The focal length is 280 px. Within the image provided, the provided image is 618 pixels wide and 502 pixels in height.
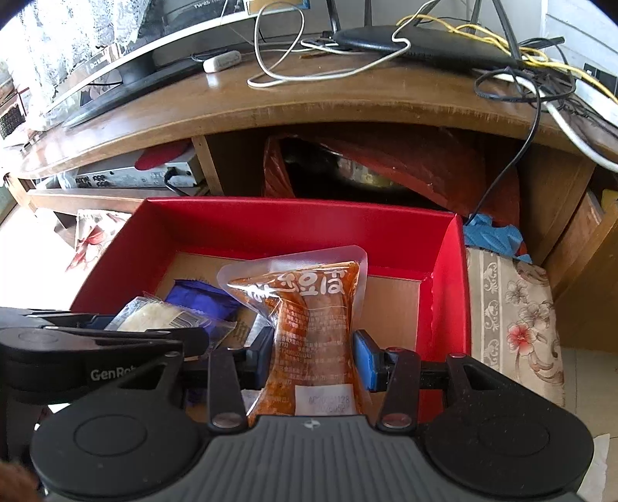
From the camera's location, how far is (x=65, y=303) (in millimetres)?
262

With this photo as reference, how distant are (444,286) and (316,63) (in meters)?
0.278

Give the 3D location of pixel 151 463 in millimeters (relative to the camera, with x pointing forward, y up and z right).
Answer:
(38, -37, -30)

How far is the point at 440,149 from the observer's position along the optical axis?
0.913ft

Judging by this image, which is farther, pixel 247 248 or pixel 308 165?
pixel 308 165

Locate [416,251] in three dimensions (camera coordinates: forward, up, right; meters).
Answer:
(0.212, 0.013, 0.080)

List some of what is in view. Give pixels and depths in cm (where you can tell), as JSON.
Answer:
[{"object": "red box", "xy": [293, 224], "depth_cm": 22.3}, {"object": "floral cloth", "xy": [513, 309], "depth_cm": 19.3}, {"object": "clear-wrapped pale round cake", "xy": [154, 315]}, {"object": "orange bag", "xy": [386, 162], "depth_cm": 27.8}, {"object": "purple snack packet", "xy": [201, 295], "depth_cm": 23.5}, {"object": "orange sauce-coloured snack pouch", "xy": [304, 304], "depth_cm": 13.5}]

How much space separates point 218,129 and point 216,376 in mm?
205

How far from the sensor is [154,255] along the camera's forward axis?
261mm

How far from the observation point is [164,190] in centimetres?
29.4

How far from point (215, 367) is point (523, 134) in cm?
24.6

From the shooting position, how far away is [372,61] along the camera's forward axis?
0.249 m

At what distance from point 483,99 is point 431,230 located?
125 mm

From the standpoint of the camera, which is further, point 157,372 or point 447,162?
point 447,162

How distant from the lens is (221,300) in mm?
231

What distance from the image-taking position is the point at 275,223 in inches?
8.92

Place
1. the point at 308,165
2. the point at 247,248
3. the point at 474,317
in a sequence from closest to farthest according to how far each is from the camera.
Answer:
1. the point at 474,317
2. the point at 247,248
3. the point at 308,165

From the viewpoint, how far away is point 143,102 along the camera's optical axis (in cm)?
32.0
